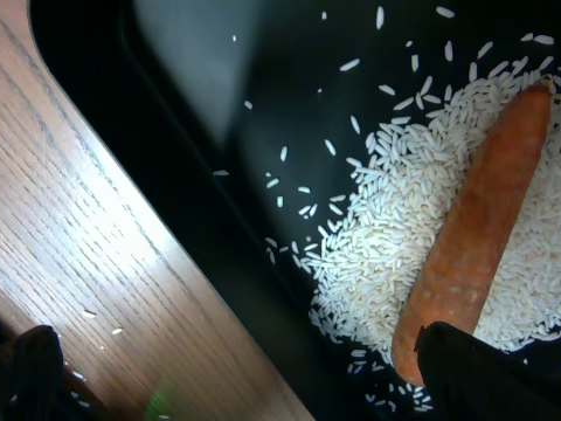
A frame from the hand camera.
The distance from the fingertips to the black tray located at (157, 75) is 10.4 centimetres.
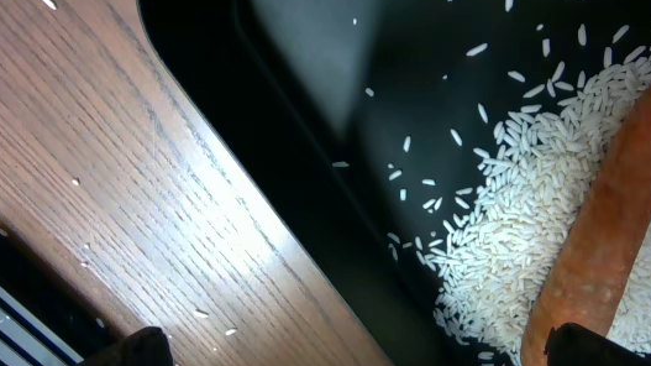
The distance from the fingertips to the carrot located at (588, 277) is 9.7 centimetres.
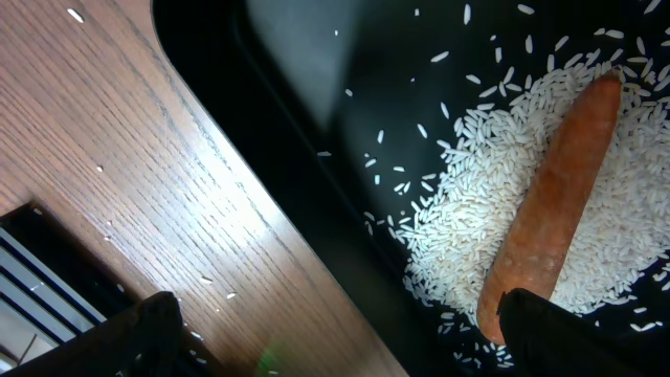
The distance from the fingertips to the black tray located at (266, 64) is 10.5 centimetres.
